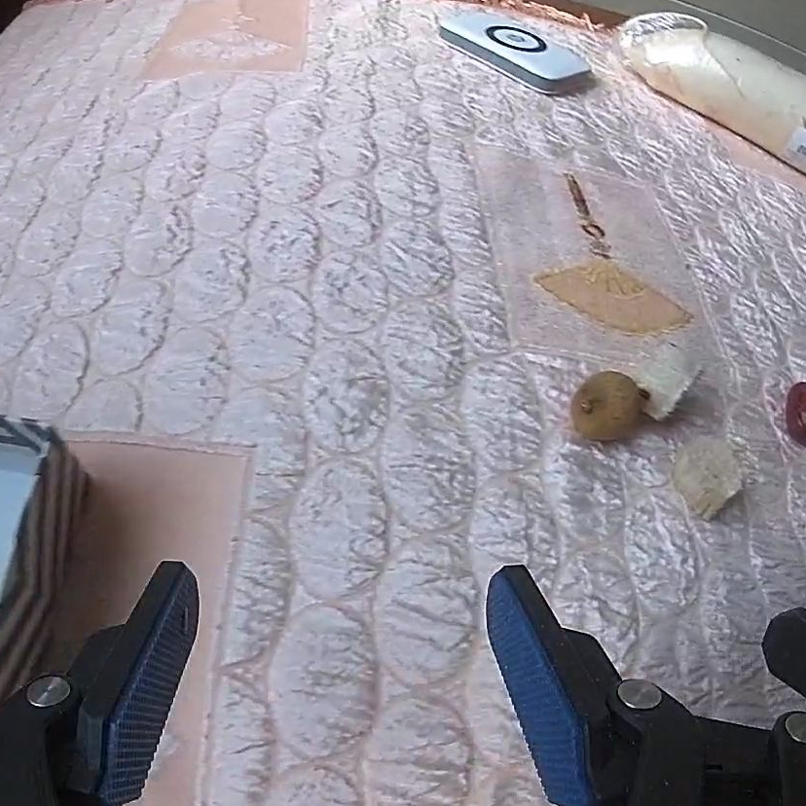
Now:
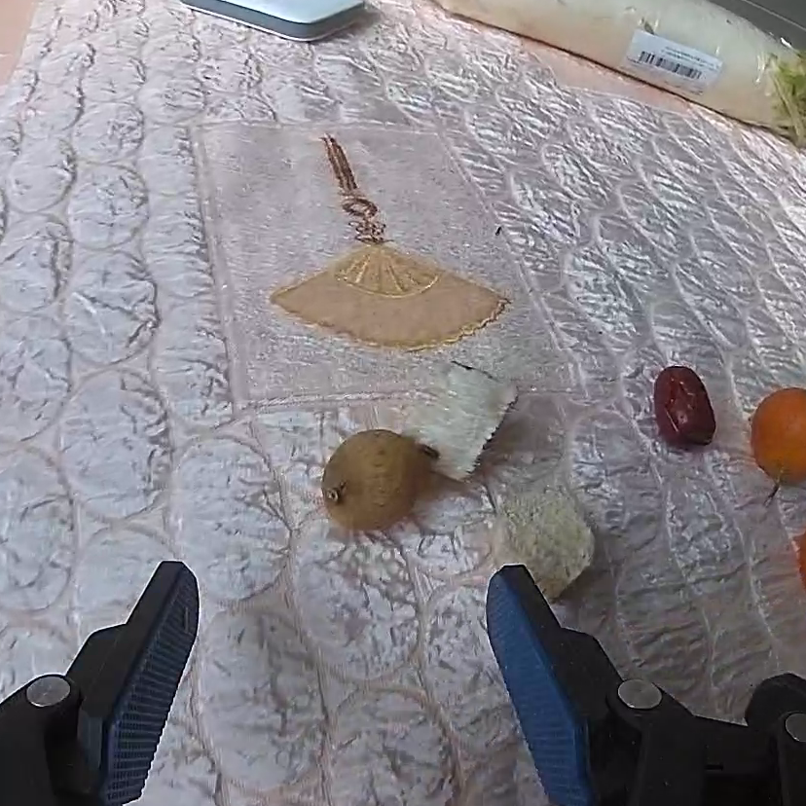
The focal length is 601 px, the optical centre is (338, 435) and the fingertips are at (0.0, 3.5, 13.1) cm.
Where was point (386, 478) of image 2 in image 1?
[622, 400]
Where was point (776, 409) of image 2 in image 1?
out of view
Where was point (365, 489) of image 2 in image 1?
[608, 404]
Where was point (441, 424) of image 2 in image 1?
[655, 376]
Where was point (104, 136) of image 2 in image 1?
[398, 134]
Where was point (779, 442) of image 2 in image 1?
out of view
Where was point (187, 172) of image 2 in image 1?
[467, 176]
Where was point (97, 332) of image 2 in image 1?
[408, 273]
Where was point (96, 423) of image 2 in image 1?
[411, 333]
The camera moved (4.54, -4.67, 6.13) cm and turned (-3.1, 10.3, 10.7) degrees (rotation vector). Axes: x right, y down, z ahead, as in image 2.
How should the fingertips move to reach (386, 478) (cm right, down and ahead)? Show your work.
Same point in image 1: (622, 400)
Lens distortion: noticeable, but triangulation still works here
Without the rotation = (622, 400) rotated by (3.1, -10.3, -10.7) degrees = (487, 331)
Shift in y = 331 - 478 = -147 px
Pixels from centre = 331 - 435 = -104 px
Depth = (focal length · move down - pixels from centre · move ahead) / shift = (601 · (-4.67) - (-104) · 6.13) / (-147) = (-2806.67 - (-637.52)) / (-147) = -2169.15 / (-147) = 14.8 cm
Right of the camera = (x - centre x) · depth / focal length = (386 - 338) · 14.8 / 601 = 1.2 cm
Down from the camera = (y - centre y) · depth / focal length = (478 - 435) · 14.8 / 601 = 1.1 cm
Offset = (right, down, depth) - fingertips = (1.2, 1.1, 14.8) - (0.0, 3.5, 13.1) = (1.2, -2.4, 1.7) cm
Between the fingers? no
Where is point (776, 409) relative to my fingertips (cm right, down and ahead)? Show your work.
Same point in image 1: out of view, so can't triangulate
Estimated depth ≈ 16.5 cm
Right of the camera ≈ 14.9 cm
Down from the camera ≈ -0.9 cm
Offset = (right, down, depth) - fingertips = (14.9, -0.9, 16.5) - (0.0, 3.5, 13.1) = (14.9, -4.4, 3.4) cm
Between the fingers? no
